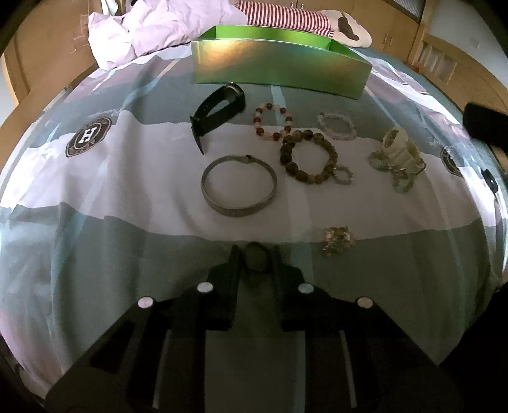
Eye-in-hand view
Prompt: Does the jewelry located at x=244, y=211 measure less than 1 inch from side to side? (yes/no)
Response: No

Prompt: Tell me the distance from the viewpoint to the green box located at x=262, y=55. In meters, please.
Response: Roughly 0.214 meters from the viewpoint.

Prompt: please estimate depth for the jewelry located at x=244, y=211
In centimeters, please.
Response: That's 13.9 centimeters.

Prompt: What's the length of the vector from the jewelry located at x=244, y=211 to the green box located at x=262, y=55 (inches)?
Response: Straight line: 8.8 inches.

